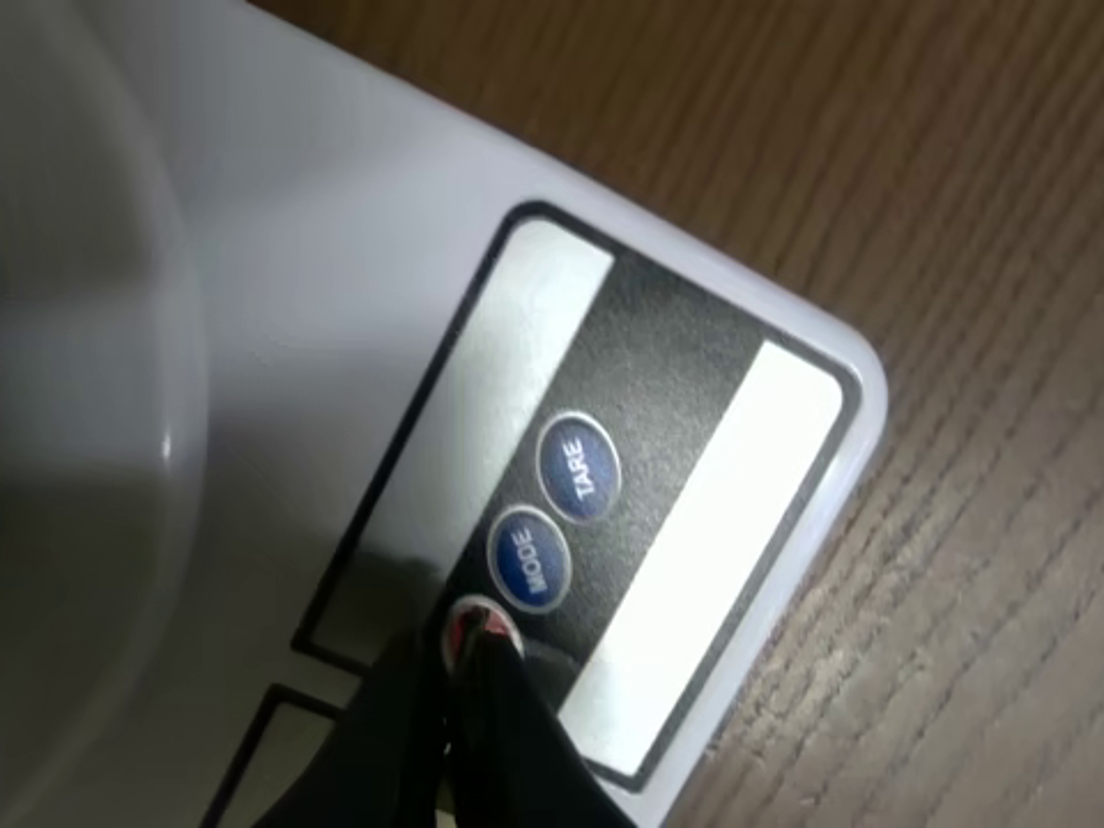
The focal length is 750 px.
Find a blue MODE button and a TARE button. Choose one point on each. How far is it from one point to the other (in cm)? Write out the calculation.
Blue MODE button: at (530, 564), depth ≈ 10.3 cm
TARE button: at (576, 456), depth ≈ 10.2 cm
Gap in the image plane ≈ 1.6 cm
Depth gap = 10.3 − 10.2 = 0.1 cm
Straight-line distance = √(gap in the image plane² + depth gap²) = √(1.6² + 0.1²) = 1.6 cm
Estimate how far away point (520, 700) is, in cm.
7.4
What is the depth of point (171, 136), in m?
0.094
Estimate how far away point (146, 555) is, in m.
0.087
